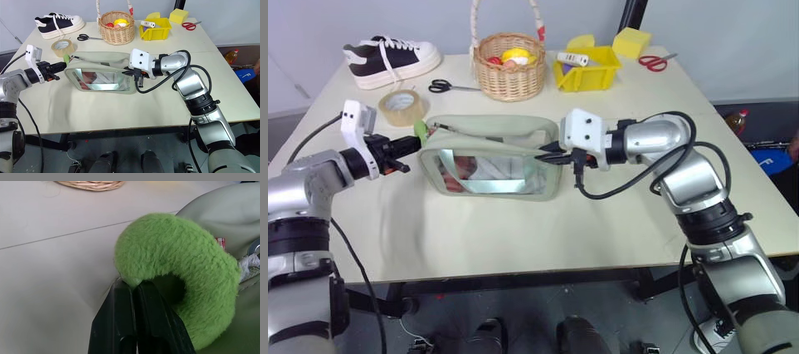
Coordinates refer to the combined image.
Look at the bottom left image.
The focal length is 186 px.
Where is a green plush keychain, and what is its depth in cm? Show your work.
Position in the image: (179, 265)
Opposite edges: (132, 223), (231, 319)
Apparent span = sqrt((231 - 132)**2 + (319 - 223)**2) = 138 px
Physical span ~ 6.0 cm
Depth = focal length * physical span / apparent span = 186 * 6.0 / 138 = 8.1 cm
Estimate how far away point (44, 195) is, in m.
0.31
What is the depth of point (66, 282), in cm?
21.1
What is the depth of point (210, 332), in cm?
8.0
